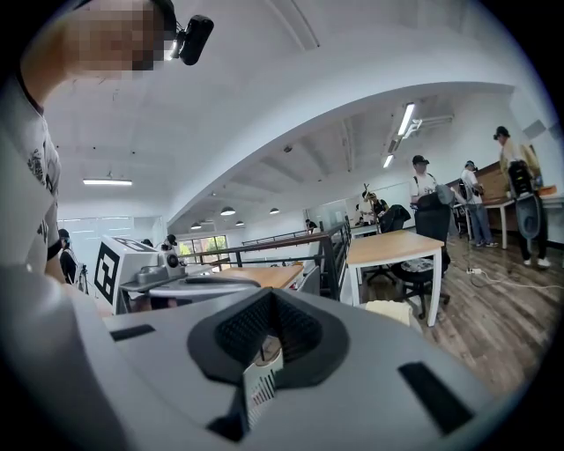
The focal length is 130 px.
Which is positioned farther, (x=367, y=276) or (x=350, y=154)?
(x=350, y=154)

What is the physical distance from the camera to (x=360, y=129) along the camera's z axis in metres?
2.694

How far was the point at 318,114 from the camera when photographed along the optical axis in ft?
3.310

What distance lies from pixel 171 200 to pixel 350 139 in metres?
5.266

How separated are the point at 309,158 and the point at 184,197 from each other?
3.877 meters

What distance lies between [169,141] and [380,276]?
15.765 ft

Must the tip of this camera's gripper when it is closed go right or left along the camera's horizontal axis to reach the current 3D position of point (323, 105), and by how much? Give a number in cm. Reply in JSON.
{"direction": "right", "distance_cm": 45.9}

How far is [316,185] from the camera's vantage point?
20.235 feet

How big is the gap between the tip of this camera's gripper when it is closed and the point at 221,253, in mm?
2109

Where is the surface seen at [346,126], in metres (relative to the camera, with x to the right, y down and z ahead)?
(1.691, -2.377, 2.548)

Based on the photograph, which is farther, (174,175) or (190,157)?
(174,175)

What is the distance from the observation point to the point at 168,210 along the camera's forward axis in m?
3.233

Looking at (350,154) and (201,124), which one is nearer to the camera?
(201,124)

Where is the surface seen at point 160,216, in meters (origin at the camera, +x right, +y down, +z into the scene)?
(-3.348, -0.260, 3.152)

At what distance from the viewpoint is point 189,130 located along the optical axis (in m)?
2.139

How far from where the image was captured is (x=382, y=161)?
4.420 meters

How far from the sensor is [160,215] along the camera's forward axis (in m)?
3.150

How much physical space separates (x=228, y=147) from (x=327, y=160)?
12.895ft

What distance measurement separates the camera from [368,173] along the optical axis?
4925 millimetres

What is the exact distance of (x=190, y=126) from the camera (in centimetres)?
213.7

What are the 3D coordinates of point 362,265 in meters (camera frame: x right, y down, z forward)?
(0.658, 0.309, 0.890)

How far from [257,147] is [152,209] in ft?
12.067

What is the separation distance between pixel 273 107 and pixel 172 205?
344.4 centimetres

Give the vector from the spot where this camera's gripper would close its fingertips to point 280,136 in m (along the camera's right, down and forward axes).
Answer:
(0.053, -0.991, 1.157)

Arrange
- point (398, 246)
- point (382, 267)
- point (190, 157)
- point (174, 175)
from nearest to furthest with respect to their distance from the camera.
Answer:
point (398, 246)
point (382, 267)
point (190, 157)
point (174, 175)

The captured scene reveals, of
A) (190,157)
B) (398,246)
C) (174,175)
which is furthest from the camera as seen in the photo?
(174,175)

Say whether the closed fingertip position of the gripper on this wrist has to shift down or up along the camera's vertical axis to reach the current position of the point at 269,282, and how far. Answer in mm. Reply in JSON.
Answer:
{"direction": "down", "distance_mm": 353}
